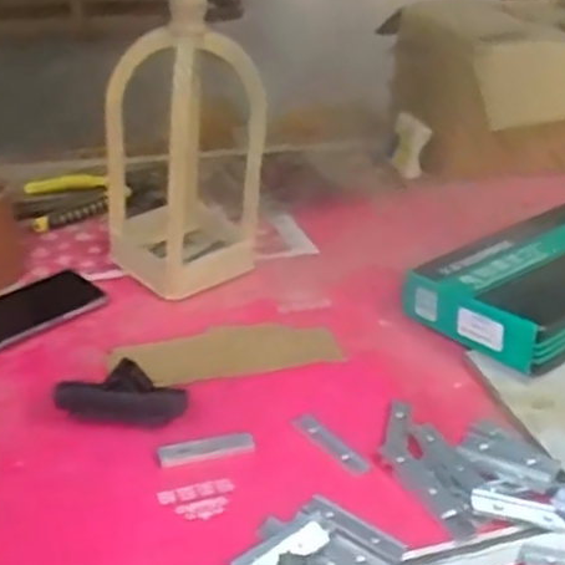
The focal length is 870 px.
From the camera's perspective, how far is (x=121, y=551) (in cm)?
61.2

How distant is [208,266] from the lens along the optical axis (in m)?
0.88

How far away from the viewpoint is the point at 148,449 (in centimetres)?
69.3

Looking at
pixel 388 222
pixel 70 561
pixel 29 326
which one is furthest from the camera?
pixel 388 222

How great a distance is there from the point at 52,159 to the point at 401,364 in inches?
21.83

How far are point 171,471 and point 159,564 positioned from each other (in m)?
0.09

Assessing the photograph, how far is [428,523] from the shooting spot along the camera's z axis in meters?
0.66

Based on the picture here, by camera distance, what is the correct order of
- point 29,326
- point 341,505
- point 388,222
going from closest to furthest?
point 341,505 → point 29,326 → point 388,222

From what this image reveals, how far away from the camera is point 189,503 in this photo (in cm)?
65.4

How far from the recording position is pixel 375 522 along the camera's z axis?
0.66 m

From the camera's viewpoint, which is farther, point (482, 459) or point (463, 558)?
point (482, 459)

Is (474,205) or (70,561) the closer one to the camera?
(70,561)

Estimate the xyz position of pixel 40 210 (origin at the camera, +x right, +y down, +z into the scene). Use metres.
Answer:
(-0.272, -0.080, 0.966)

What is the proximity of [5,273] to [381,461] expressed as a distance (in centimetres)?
42.1

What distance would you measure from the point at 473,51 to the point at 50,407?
67.6 centimetres

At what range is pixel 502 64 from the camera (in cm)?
107.2

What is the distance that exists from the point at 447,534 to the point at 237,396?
206 millimetres

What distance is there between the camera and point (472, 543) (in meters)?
0.65

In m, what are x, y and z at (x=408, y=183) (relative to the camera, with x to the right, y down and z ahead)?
(0.166, -0.131, 1.159)

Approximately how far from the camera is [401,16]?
1214mm

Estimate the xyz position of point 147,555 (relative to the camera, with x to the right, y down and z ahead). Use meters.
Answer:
(-0.094, 0.190, 0.610)

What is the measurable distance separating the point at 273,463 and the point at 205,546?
0.10m
